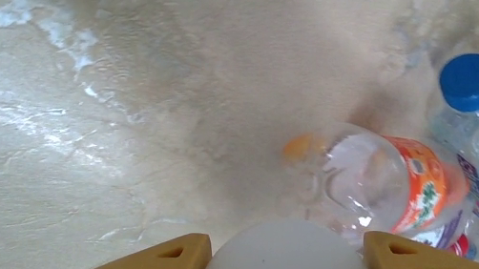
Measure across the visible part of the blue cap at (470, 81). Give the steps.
True span ≈ 3.4 cm
Opposite edges: (470, 53), (470, 111)
Span in the image = 111 - 53 = 58 px
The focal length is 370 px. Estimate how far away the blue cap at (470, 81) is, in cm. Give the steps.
Distance from the camera = focal length · true span / span in the image = 370 · 3.4 / 58 = 21.7 cm
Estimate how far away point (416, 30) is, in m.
0.214
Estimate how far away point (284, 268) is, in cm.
7.5
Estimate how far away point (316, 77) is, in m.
0.192
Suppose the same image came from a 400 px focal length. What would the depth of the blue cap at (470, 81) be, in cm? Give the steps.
Distance from the camera = focal length · true span / span in the image = 400 · 3.4 / 58 = 23.4 cm
